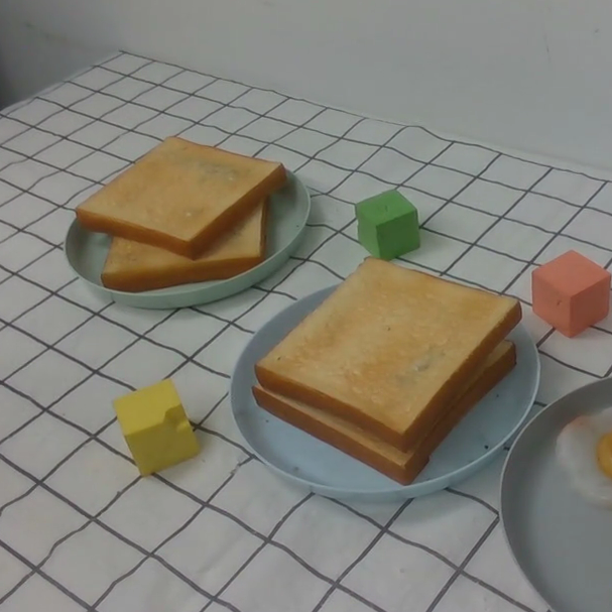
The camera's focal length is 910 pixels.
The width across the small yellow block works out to 36 mm.
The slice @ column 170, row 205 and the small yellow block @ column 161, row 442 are 232 mm apart.
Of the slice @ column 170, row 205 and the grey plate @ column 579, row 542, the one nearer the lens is the grey plate.
